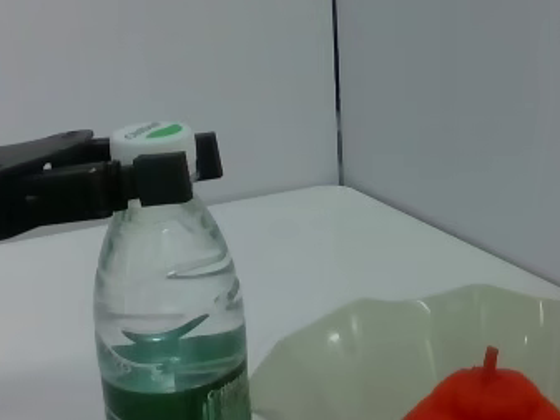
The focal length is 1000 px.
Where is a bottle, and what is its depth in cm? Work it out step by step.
Location: (168, 306)
Endpoints: (103, 388), (246, 376)
Size in pixels = √((246 - 103)² + (388 - 376)²) = 144 px
Actual size ≈ 5.9 cm
Distance from the camera = focal length × actual size / size in pixels = 1000 × 5.9 / 144 = 41.0 cm
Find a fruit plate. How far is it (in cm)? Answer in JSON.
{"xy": [338, 384], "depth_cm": 51.2}
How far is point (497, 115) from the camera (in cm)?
72.8
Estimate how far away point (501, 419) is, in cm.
40.6
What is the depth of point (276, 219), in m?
0.86
